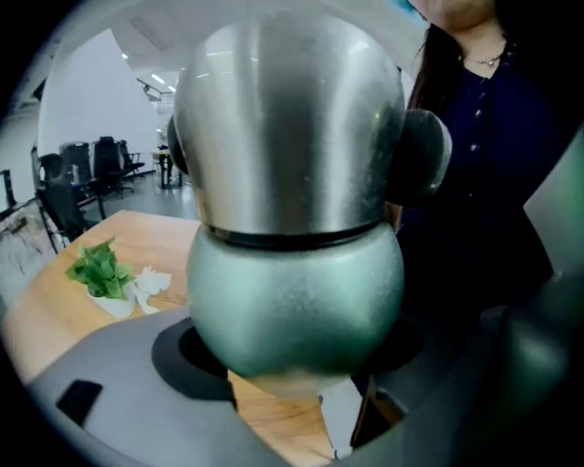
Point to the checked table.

I don't see the checked table anywhere in the frame.

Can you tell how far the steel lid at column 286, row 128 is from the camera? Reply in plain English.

The steel lid at column 286, row 128 is at a depth of 0.030m.

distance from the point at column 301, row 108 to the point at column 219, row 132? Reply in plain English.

The straight-line distance between the point at column 301, row 108 and the point at column 219, row 132 is 0.023m.

